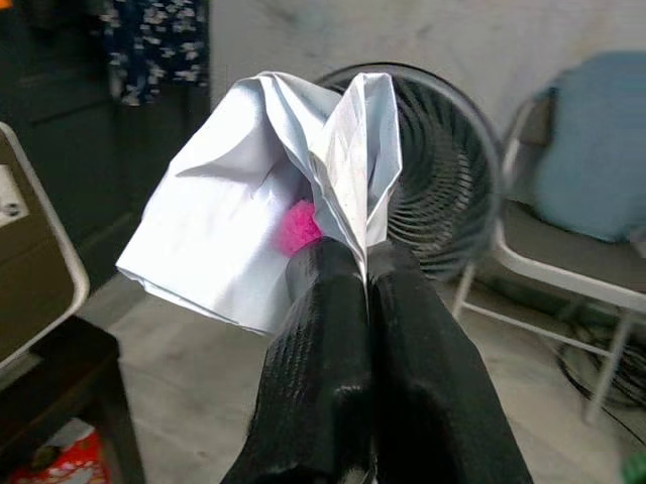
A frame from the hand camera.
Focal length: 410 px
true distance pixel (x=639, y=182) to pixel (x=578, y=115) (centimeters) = 20.4
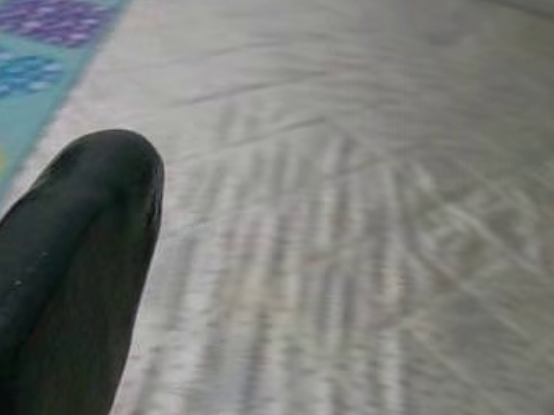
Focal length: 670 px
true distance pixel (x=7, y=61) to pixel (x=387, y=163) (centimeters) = 46.7
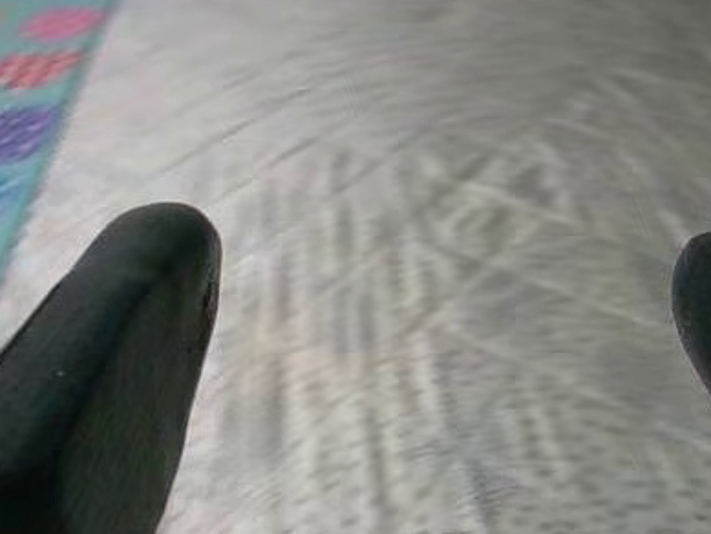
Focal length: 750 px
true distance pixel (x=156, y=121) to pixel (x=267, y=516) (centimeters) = 56.7
